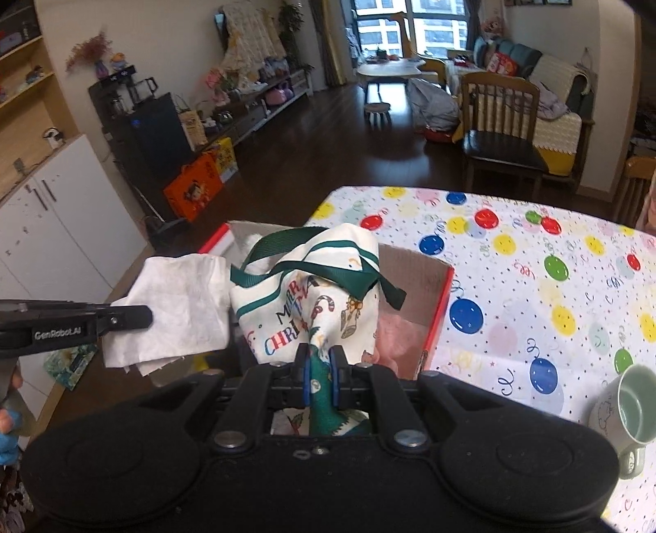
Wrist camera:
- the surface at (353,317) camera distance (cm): 16.1
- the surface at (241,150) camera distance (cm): 271.0
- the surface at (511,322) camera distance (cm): 31.6
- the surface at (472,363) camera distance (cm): 29.7
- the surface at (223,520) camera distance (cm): 3.7
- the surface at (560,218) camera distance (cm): 40.7
